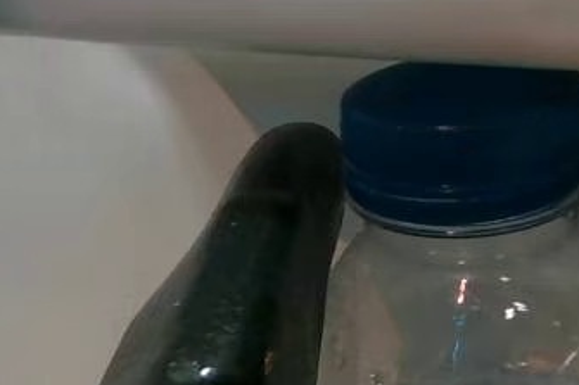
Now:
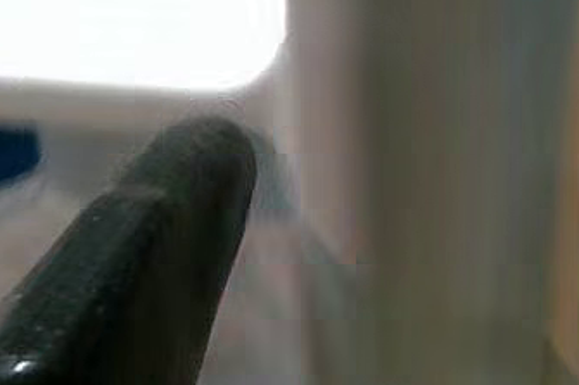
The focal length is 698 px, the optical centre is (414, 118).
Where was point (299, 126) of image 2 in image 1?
out of view
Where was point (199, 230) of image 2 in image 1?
on the gripper
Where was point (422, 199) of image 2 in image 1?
out of view
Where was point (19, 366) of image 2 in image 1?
on the gripper
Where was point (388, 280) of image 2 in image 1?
out of view
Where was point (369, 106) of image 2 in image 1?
out of view
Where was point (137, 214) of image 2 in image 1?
on the gripper
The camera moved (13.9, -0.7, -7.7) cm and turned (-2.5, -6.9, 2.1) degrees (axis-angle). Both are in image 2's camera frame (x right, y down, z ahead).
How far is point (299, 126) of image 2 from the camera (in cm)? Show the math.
Match in image 1: out of view, so can't triangulate
Estimated depth ≈ 10.3 cm
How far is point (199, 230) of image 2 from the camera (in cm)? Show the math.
Match in image 1: it moves with the camera, so can't triangulate
Estimated depth ≈ 8.0 cm
